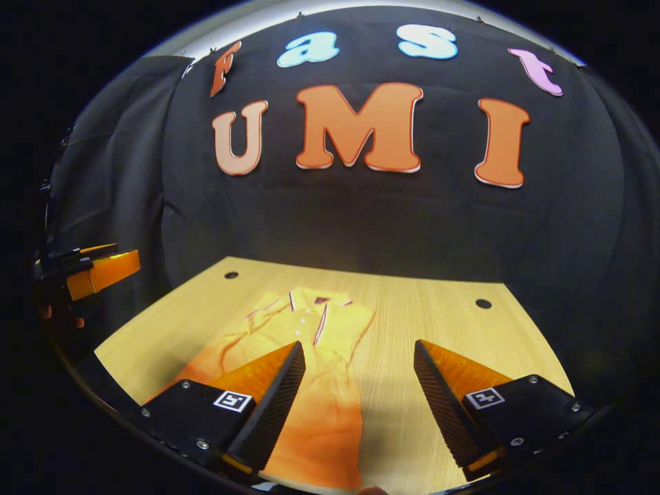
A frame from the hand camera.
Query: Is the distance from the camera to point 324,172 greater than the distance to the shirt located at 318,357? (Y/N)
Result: Y
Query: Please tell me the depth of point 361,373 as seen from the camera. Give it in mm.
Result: 319
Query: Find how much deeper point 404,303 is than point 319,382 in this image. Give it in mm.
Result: 234
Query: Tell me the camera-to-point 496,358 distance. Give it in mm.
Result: 286
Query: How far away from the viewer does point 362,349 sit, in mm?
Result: 381
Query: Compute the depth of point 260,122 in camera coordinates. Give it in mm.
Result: 582
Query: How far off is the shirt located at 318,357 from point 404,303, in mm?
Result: 286
